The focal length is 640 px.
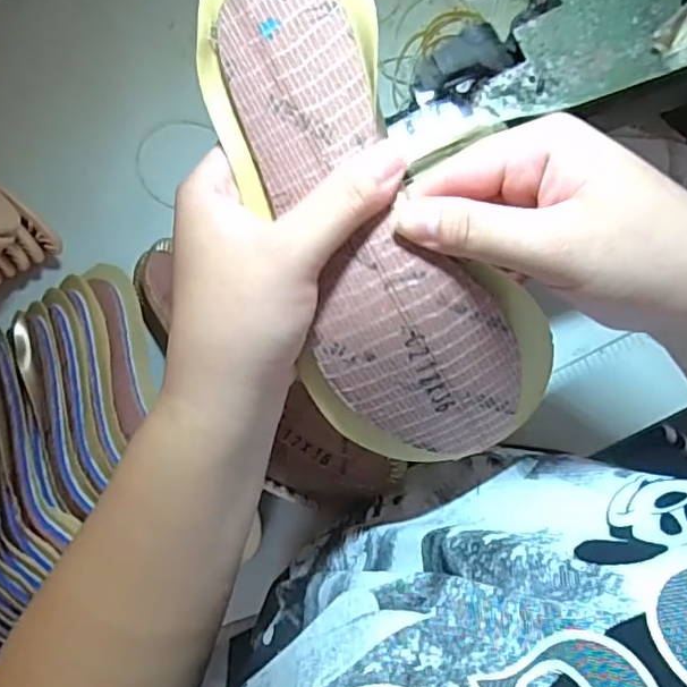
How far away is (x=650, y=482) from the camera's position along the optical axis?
26.6 cm

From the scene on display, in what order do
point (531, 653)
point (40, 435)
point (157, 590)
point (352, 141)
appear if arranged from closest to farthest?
point (531, 653) → point (352, 141) → point (157, 590) → point (40, 435)

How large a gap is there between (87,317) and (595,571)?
1.223ft

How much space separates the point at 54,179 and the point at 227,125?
19.58 inches

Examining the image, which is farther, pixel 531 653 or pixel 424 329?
pixel 424 329

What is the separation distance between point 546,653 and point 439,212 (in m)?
0.153

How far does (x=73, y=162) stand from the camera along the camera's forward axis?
0.683 metres

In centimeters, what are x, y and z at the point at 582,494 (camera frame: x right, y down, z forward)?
(10.7, 6.8, 28.2)

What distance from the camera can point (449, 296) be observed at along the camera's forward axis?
0.253 meters

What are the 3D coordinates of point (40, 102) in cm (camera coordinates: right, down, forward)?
(-29.9, -23.8, 63.6)

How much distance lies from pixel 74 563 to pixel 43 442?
7.35 inches

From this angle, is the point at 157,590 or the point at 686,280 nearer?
the point at 686,280

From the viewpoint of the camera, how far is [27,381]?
1.451ft

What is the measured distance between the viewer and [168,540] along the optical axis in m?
0.272

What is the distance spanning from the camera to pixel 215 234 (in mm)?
239

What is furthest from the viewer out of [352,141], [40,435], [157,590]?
[40,435]

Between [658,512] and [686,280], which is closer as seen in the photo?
[686,280]

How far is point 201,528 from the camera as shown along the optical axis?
0.884ft

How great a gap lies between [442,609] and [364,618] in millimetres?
29

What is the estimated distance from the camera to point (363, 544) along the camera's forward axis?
35.1cm

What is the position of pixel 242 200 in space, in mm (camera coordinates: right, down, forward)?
(-41, -58, 257)

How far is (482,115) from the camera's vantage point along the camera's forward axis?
10.72 inches

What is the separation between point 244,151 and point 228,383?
0.308 feet
